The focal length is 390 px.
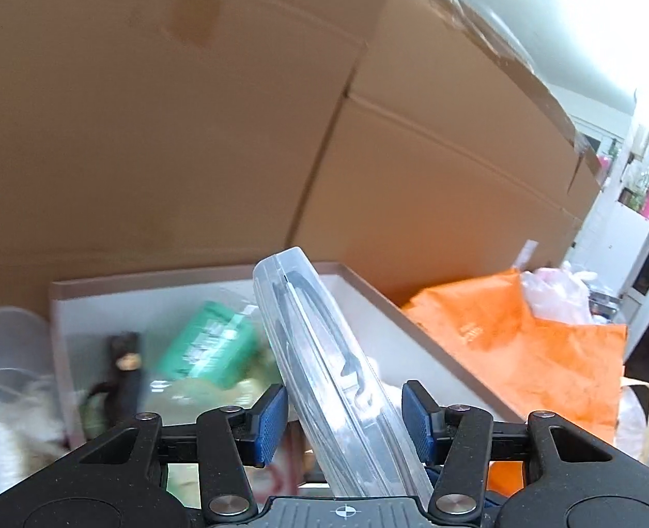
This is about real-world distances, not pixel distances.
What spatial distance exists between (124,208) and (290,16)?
7.54 inches

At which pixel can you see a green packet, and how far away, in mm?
[209, 337], 303 mm

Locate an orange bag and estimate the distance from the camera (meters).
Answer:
(524,348), 0.549 meters

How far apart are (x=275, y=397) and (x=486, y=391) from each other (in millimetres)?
245

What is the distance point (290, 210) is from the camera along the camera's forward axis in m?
0.364

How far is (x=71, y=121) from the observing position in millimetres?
202

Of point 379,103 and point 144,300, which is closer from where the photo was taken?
point 144,300

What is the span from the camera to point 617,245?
136.2cm

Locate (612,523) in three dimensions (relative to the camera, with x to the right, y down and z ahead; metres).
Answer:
(0.050, 0.044, 0.041)

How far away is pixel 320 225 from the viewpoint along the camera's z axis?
396 mm

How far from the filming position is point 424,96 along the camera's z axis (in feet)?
1.239

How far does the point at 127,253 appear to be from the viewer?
0.926 ft

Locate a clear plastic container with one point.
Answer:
(2, 343)

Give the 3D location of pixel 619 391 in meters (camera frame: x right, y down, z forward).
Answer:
(0.401, 0.163, 0.388)

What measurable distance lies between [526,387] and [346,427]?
440mm

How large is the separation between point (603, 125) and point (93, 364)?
301.9 cm

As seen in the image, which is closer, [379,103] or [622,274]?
[379,103]

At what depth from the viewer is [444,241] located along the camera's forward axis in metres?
0.548

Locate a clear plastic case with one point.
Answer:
[327,363]

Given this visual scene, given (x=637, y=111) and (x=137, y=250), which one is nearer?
(x=137, y=250)

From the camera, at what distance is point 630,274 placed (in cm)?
135.2
